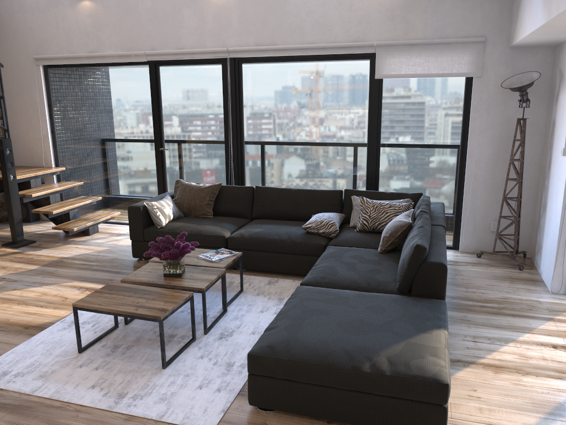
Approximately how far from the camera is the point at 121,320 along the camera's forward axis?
3678mm

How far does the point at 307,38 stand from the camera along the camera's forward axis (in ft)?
17.0

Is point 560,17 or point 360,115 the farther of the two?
point 360,115

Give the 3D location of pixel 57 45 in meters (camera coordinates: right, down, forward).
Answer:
(-2.80, -2.16, 6.08)

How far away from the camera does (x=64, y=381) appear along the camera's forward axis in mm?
2891

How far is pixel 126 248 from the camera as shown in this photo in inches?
215

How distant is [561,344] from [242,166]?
375 cm

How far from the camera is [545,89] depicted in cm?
465

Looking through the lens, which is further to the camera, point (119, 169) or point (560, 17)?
point (119, 169)

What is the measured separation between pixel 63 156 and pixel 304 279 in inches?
176

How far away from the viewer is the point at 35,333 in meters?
3.50

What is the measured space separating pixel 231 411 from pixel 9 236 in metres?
4.63

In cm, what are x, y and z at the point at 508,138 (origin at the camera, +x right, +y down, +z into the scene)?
(222, -81, 484)

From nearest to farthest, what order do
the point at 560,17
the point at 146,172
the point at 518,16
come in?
the point at 560,17 → the point at 518,16 → the point at 146,172

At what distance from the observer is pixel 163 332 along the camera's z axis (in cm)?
296

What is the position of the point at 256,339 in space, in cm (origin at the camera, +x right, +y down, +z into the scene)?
(-18, 82, 336)

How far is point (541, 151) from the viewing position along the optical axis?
188 inches

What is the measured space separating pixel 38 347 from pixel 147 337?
2.32 feet

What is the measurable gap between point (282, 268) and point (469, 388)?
211 centimetres

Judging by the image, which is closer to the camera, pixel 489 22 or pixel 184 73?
pixel 489 22

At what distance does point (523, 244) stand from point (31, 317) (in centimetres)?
460

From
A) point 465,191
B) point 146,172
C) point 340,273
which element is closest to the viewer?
point 340,273

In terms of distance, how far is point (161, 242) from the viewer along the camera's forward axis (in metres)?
3.60
